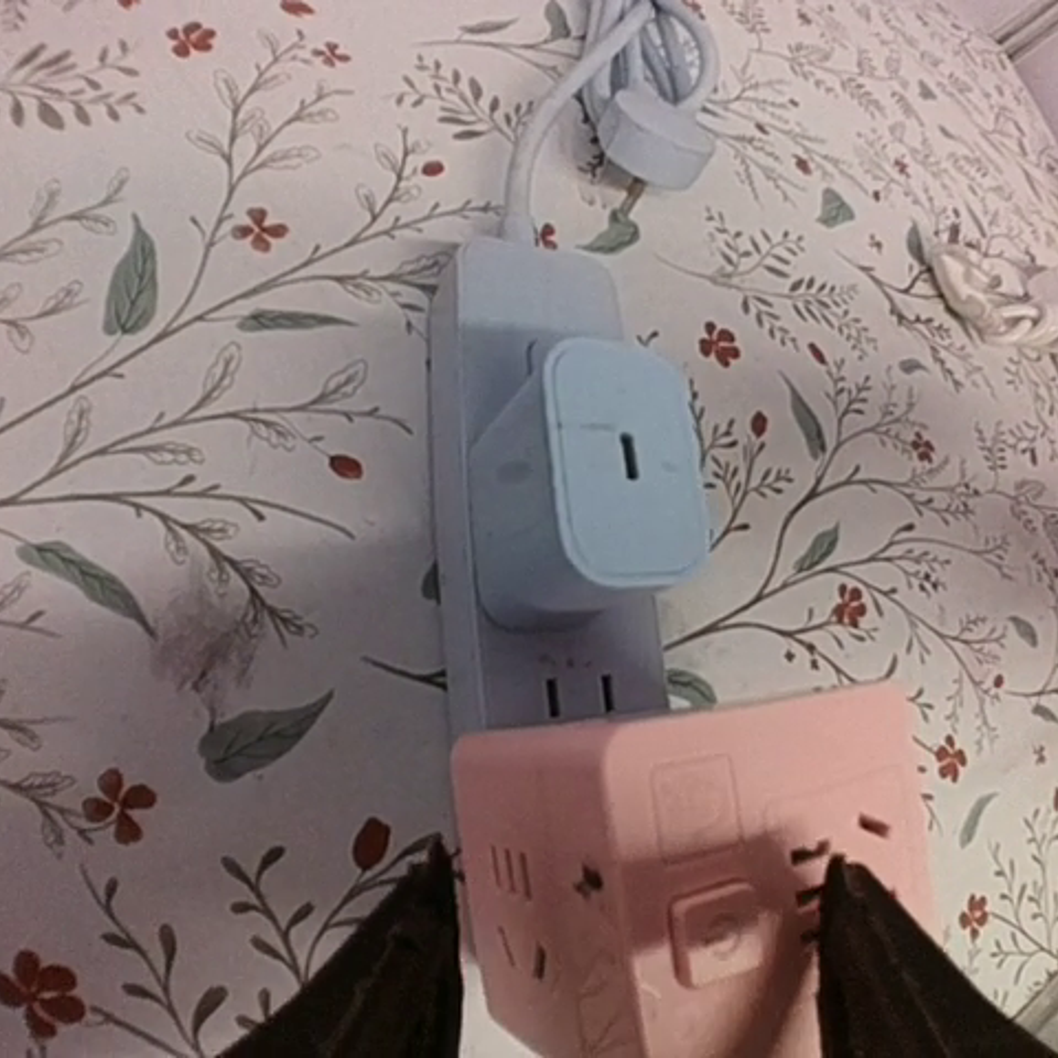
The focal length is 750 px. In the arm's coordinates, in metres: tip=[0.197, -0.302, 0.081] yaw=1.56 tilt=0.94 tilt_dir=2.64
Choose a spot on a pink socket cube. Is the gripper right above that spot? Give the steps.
Pink socket cube: pixel (646, 858)
Where the gripper would land: (639, 899)
Gap right in the picture ≈ -0.006 m
Gap up in the picture ≈ 0.007 m
Picture right, in the arm's axes = (cos(yaw), sin(yaw)) = (cos(1.56), sin(1.56)) = (0.011, 1.000)
Picture up, in the arm's axes = (-sin(yaw), cos(yaw)) = (-1.000, 0.011)
Move = gap right · picture right + gap up · picture up = -0.006 · (0.011, 1.000) + 0.007 · (-1.000, 0.011) = (-0.007, -0.006) m
Goal = tip + move = (0.197, -0.302) + (-0.007, -0.006) = (0.190, -0.308) m
Length of the move = √((-0.007)² + (-0.006)²) = 0.009 m
Lined up (within 0.02 m)? 0.009 < 0.02, so yes
